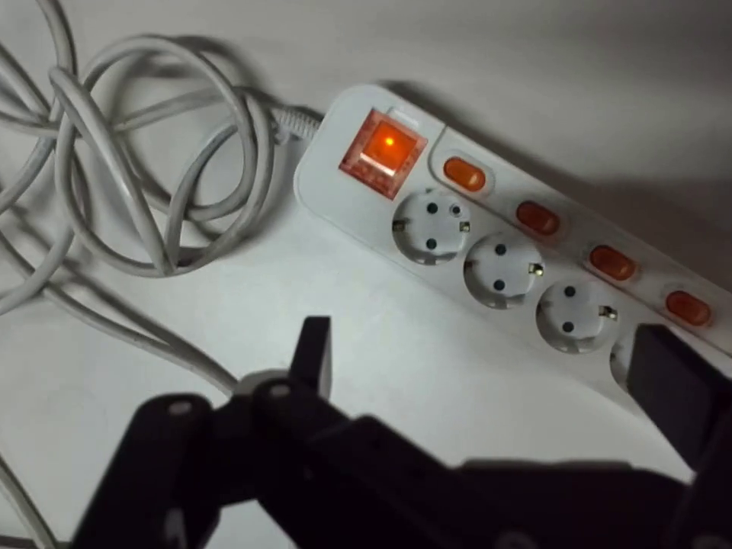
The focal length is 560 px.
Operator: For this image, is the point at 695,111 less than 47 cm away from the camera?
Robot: yes
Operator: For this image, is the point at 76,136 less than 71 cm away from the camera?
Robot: yes
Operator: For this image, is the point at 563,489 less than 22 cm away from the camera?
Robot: yes
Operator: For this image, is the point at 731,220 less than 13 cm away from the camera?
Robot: no
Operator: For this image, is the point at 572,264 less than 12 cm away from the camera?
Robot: no
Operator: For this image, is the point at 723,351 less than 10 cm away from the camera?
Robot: no
